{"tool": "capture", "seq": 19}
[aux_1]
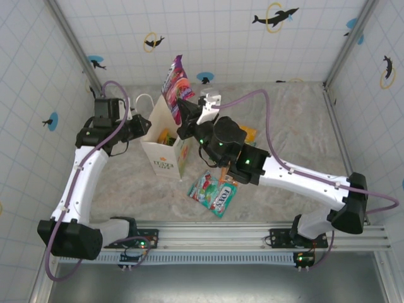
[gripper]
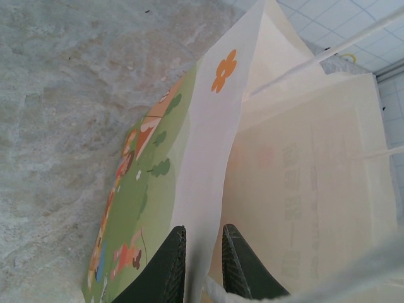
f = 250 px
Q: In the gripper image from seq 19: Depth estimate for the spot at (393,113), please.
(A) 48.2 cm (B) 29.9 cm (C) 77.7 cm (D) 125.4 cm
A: C
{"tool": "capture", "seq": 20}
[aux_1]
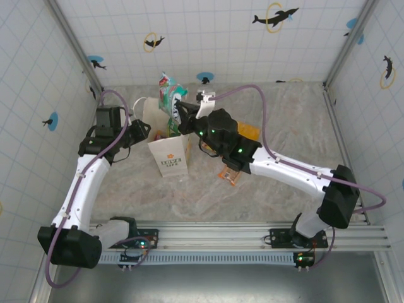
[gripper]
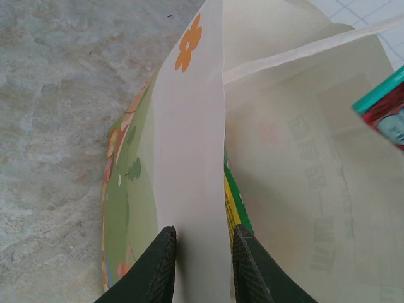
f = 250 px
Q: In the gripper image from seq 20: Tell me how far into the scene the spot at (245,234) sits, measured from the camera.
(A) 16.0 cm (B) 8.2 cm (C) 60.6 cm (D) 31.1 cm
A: B
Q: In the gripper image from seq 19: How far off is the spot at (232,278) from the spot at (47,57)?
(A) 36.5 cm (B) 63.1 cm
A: A
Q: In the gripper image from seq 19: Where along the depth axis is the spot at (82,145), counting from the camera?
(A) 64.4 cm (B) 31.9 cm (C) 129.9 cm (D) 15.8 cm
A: B
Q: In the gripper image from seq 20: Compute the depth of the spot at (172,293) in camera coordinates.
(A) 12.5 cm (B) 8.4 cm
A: B
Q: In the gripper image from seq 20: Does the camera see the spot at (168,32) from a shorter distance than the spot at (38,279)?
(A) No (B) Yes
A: A
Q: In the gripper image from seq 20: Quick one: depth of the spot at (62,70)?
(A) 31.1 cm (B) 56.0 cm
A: A
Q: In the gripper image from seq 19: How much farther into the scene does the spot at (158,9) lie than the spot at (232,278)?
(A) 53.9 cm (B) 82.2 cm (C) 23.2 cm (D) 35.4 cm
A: D
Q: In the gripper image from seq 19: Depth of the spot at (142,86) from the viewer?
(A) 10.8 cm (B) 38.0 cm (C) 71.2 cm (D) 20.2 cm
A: B
